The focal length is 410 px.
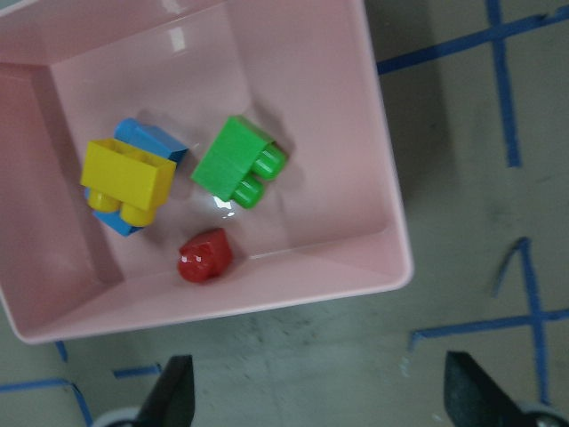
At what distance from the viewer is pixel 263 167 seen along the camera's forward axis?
1.103ft

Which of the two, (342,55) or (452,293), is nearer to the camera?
(342,55)

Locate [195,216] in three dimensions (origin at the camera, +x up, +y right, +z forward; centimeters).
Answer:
(-0.6, -9.0, 39.3)

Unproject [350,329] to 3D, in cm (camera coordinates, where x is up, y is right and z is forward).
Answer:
(-11.4, 5.8, 39.3)

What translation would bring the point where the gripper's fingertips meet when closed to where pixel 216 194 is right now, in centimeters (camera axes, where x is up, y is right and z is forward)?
(7.4, -7.2, 18.4)

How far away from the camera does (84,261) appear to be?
41.7cm

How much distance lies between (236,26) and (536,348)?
38.4 cm

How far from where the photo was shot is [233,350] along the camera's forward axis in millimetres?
421

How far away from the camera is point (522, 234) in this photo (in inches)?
13.54

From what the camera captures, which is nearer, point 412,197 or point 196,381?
point 412,197

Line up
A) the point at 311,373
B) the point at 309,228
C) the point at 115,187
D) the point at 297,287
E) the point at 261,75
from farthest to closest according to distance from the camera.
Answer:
the point at 311,373 > the point at 309,228 > the point at 261,75 > the point at 115,187 > the point at 297,287

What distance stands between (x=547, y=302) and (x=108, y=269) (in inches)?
16.36

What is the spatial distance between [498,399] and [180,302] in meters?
0.27

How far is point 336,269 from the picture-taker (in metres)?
0.32

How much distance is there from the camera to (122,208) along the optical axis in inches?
13.39

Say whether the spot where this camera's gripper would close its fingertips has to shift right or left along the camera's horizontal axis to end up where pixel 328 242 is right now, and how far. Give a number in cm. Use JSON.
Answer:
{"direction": "right", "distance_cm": 2.4}

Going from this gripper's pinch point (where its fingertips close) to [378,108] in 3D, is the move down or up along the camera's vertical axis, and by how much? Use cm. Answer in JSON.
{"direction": "up", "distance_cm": 12.1}

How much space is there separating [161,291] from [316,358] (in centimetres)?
16.4

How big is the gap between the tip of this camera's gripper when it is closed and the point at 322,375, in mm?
272

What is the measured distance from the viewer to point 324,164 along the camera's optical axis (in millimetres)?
358

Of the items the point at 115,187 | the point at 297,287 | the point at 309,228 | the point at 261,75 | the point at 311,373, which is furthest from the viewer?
the point at 311,373

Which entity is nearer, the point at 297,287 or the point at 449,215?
the point at 297,287

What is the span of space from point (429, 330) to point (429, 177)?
0.14 meters

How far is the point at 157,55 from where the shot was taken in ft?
1.19

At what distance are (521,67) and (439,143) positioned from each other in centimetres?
8.1

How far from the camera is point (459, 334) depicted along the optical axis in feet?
1.23

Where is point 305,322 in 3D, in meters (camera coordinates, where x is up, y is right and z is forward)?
(-0.109, 0.015, 0.400)
